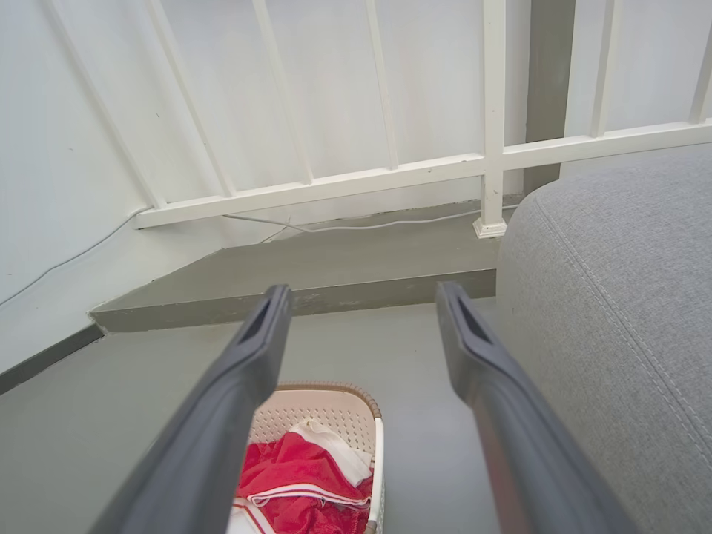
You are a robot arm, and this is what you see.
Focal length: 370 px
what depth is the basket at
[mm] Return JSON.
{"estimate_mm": 509}

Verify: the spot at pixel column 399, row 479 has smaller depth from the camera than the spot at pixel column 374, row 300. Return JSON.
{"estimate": true}

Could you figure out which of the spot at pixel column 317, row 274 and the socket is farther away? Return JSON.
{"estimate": null}

